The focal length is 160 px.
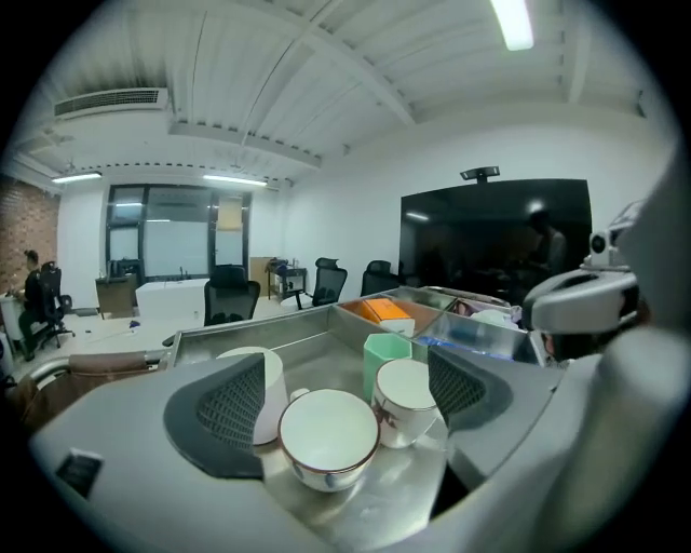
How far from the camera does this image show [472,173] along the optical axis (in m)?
0.805

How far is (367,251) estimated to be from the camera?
200.7 centimetres

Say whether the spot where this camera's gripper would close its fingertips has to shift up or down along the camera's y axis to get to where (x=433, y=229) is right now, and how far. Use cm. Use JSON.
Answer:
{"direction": "up", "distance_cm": 35.6}

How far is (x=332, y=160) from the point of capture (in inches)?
95.36

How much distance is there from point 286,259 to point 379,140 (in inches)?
116.20

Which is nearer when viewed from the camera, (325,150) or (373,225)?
(373,225)

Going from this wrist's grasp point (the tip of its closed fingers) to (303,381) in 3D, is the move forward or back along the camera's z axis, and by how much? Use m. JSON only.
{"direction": "forward", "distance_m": 0.132}

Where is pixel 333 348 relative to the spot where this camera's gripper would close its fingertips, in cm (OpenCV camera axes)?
(-4.3, 11.7, 24.3)

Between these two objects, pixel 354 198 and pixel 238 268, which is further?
pixel 354 198

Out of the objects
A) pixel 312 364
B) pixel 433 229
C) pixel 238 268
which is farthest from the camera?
pixel 238 268

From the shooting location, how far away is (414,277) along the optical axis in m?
1.163

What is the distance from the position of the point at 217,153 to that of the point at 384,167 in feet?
9.461

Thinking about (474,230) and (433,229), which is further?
(433,229)

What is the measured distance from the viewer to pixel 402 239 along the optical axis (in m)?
1.221

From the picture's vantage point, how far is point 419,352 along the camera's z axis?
236 millimetres

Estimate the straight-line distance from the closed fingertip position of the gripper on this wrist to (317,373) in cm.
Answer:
21.2

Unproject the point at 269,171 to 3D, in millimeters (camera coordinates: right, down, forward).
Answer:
(-1701, -2216, 2969)

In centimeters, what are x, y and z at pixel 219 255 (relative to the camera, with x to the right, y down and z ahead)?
(-299.2, -43.1, 320.6)

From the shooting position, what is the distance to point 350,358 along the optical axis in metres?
0.321

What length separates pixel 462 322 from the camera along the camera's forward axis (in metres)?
0.360

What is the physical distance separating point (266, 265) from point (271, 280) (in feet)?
1.352

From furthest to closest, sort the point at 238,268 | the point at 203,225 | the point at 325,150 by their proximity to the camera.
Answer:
the point at 203,225 > the point at 325,150 > the point at 238,268

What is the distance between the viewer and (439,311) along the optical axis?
1.326 feet

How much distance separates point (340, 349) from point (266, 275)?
12.772 ft

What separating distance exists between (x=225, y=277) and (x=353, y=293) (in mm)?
1531

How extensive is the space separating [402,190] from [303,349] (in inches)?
71.17

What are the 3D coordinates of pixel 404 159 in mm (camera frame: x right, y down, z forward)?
(624, -1283, 1550)
